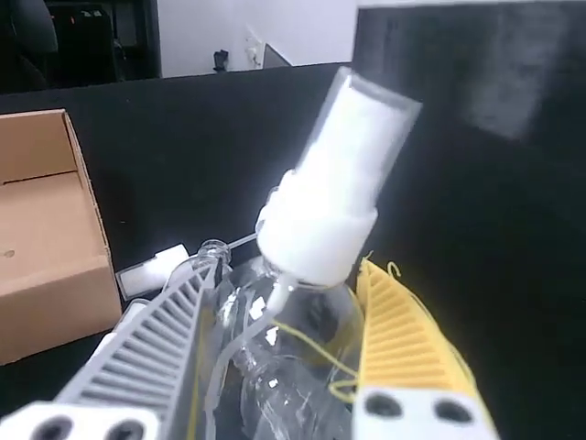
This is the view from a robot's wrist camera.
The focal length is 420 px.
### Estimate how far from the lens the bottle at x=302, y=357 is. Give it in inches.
Approx. 4.1 in

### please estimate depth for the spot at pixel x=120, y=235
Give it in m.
Approx. 0.317 m

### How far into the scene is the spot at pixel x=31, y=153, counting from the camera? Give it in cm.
Approx. 35.0 cm

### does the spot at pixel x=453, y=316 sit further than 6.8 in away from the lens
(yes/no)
Yes

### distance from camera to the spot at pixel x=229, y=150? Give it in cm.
Approx. 42.8 cm

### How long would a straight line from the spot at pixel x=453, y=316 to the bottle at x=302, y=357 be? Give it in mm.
Approx. 225 mm

